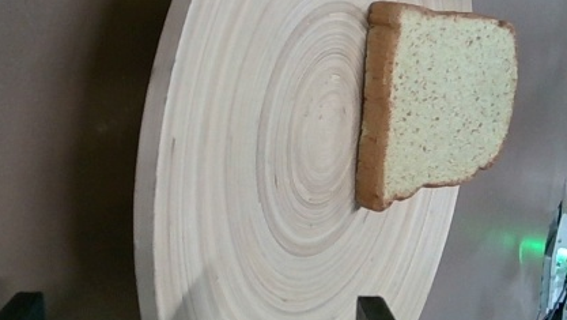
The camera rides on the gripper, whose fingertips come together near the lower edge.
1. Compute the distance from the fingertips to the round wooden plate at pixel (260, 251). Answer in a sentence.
The round wooden plate at pixel (260, 251) is 7.0 cm away.
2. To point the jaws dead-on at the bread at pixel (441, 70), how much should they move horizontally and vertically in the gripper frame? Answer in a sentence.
In the gripper frame, pointing the fingers straight at the bread at pixel (441, 70) calls for a shift of 13.0 cm right and 7.1 cm up.
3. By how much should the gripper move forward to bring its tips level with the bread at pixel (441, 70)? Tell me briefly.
14.9 cm.
